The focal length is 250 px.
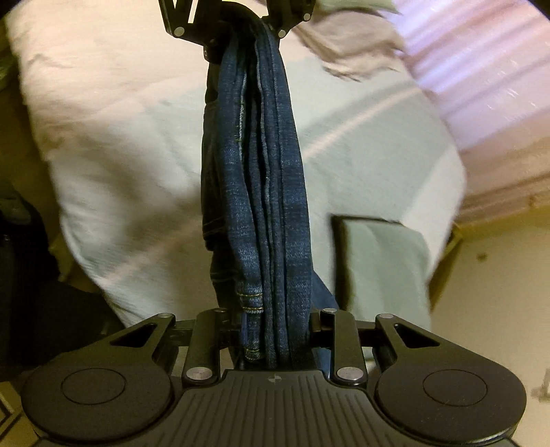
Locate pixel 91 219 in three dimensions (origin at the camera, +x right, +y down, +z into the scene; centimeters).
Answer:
(-30.3, -2.1, 35.7)

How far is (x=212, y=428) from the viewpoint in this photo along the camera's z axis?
0.036 m

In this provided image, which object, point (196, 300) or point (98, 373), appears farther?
point (196, 300)

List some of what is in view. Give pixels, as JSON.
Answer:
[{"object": "jeans", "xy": [264, 179]}]

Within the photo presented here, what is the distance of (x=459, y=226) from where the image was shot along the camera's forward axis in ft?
5.423

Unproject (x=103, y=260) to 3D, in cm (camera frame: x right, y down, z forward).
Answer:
(-27.4, 4.9, 35.4)

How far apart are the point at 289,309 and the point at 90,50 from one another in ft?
2.319

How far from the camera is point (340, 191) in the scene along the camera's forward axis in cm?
60.1

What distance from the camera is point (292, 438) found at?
35 mm

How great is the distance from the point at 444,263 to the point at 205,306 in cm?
198.7

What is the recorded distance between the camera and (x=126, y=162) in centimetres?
40.0

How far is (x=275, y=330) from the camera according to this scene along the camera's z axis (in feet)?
0.298

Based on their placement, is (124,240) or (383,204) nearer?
(124,240)

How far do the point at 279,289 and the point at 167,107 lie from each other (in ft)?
1.643

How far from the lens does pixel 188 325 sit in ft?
0.280

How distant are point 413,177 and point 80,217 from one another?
954 millimetres

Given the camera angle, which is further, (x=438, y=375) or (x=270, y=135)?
(x=270, y=135)

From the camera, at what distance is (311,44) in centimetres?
70.6
